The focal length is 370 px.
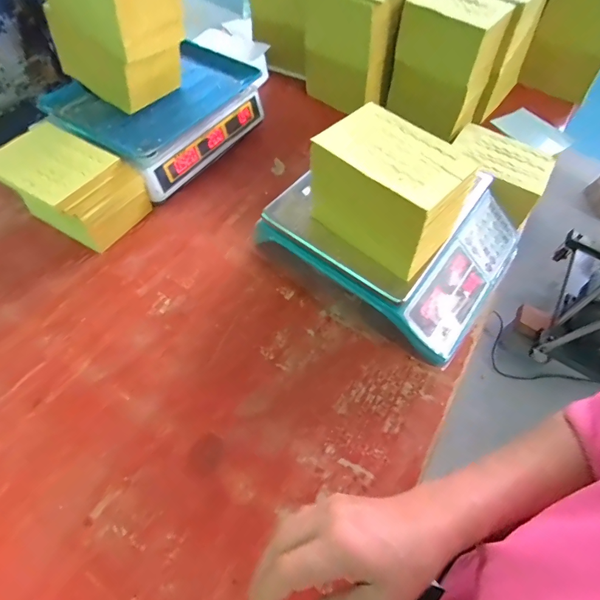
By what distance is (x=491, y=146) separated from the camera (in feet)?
2.045

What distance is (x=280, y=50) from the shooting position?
807 mm

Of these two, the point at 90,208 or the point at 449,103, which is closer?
the point at 90,208

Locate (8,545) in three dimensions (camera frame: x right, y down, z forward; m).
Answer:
(-0.298, 0.251, 0.379)

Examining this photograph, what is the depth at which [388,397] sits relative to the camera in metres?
0.489

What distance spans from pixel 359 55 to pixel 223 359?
24.94 inches

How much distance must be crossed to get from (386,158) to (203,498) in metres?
0.434

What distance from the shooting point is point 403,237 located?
0.420 metres

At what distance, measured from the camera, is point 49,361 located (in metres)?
0.476

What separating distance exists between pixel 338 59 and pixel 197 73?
0.948 ft

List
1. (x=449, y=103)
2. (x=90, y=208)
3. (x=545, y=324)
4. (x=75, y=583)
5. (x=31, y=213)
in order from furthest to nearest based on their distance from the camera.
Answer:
1. (x=545, y=324)
2. (x=449, y=103)
3. (x=31, y=213)
4. (x=90, y=208)
5. (x=75, y=583)

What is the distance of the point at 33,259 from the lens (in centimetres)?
55.2

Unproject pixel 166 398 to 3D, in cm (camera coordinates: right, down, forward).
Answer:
(-16.8, 12.3, 46.4)

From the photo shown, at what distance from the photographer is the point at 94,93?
616 mm

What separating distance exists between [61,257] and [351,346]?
0.462m

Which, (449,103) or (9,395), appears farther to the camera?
(449,103)

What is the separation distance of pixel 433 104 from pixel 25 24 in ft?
2.616

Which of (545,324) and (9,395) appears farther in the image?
(545,324)

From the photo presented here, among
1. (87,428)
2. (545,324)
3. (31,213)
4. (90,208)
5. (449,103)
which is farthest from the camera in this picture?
(545,324)

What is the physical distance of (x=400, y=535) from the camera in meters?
0.277

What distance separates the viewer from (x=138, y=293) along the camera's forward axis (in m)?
0.537

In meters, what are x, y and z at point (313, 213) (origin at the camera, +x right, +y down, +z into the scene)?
(0.018, -0.117, 0.489)

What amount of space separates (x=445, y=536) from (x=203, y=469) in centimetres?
26.7
